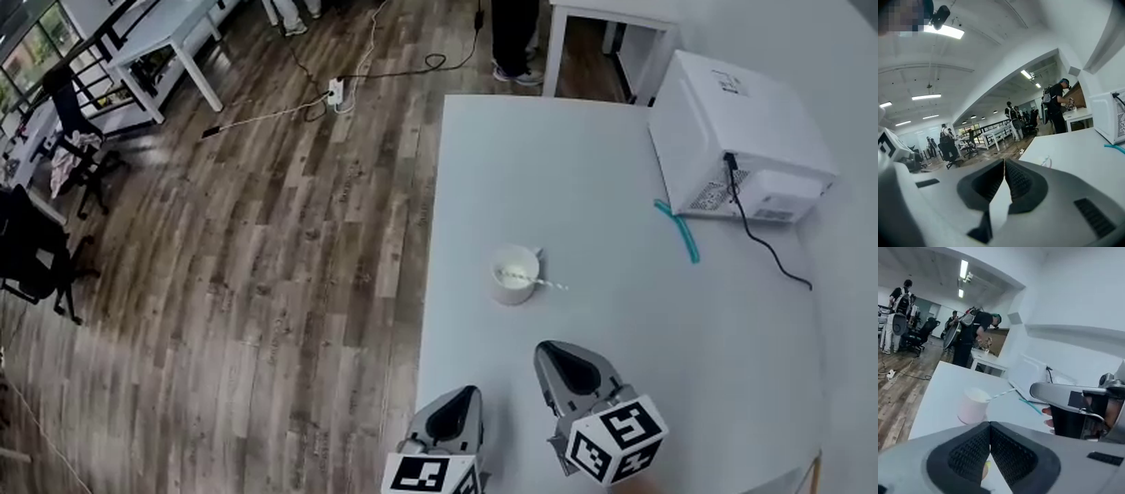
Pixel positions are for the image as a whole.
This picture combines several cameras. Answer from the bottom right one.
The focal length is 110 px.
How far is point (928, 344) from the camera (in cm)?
432.2
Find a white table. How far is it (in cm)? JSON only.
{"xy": [937, 402], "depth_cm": 35.1}
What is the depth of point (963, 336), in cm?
154.2
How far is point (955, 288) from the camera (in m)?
4.433
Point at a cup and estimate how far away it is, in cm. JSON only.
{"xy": [974, 406], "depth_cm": 29.1}
